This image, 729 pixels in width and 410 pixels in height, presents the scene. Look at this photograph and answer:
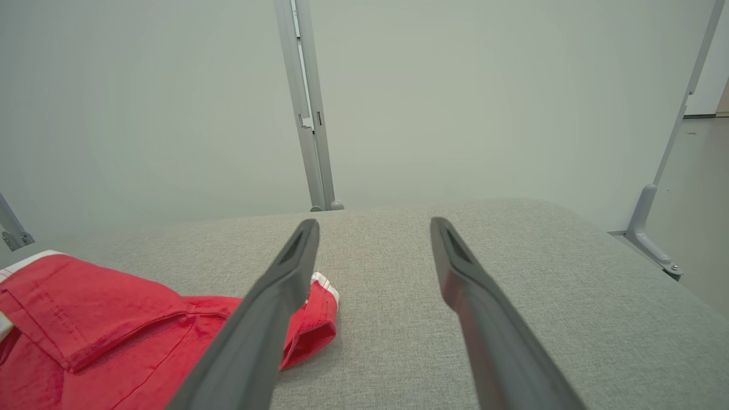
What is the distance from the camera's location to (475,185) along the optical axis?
805 millimetres

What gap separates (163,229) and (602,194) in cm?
110.7

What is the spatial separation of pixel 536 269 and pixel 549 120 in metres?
0.572

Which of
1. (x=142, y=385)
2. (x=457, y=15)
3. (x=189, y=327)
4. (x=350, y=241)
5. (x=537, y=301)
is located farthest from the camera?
(x=457, y=15)

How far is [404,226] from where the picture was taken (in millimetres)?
434

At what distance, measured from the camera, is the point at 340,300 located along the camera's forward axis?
300 millimetres

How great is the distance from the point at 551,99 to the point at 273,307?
857 millimetres

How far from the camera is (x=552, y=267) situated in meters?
0.328

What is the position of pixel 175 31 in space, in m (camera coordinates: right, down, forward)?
(-0.436, -0.400, 0.629)

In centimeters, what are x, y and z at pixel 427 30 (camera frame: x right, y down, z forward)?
(14.5, -40.3, 64.3)

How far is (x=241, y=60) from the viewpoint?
658 millimetres

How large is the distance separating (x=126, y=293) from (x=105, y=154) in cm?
72.7

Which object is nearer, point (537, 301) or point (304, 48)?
point (537, 301)

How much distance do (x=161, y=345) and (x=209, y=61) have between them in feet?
2.143

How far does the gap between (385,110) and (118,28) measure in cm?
65.5

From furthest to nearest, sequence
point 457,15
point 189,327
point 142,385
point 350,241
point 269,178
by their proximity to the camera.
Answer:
point 269,178
point 457,15
point 350,241
point 189,327
point 142,385

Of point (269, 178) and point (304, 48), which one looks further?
point (269, 178)

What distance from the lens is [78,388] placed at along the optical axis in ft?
0.657

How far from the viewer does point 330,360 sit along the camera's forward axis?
0.242m

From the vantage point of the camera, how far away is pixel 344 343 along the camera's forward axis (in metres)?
0.255

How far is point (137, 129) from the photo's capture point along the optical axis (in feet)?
2.370

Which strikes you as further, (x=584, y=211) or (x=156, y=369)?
(x=584, y=211)

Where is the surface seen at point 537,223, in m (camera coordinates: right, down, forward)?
(0.262, 0.028, 0.425)
